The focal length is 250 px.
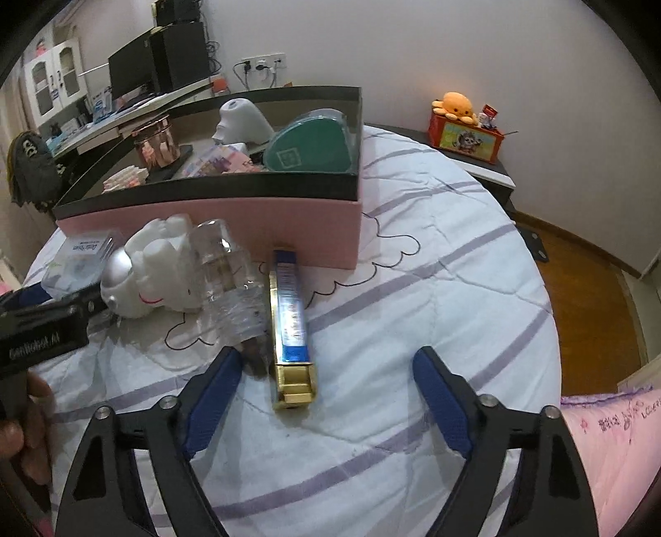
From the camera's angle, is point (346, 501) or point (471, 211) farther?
point (471, 211)

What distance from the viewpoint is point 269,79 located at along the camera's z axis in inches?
38.74

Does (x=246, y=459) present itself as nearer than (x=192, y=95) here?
Yes

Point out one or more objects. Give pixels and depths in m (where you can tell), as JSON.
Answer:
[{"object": "astronaut", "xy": [149, 268], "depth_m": 0.095}, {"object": "orange toy", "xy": [456, 105], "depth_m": 0.762}, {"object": "clear bottle", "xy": [227, 281]}, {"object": "tray", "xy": [231, 231]}]

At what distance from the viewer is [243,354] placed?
10.9 cm

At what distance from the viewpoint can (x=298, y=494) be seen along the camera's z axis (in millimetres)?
76

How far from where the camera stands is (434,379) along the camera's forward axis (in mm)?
87

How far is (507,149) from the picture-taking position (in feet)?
3.221

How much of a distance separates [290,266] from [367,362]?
61mm

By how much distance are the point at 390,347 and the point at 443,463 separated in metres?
0.062

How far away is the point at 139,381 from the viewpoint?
104 millimetres

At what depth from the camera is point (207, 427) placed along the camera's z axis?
0.233 feet

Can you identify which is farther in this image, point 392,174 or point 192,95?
point 192,95

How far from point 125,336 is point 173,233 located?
2.96 inches

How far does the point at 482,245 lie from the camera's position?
154mm

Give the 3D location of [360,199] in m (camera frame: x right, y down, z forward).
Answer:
(0.016, -0.038, 0.112)

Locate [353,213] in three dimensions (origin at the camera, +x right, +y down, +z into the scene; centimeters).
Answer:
(1.3, -3.2, 11.4)
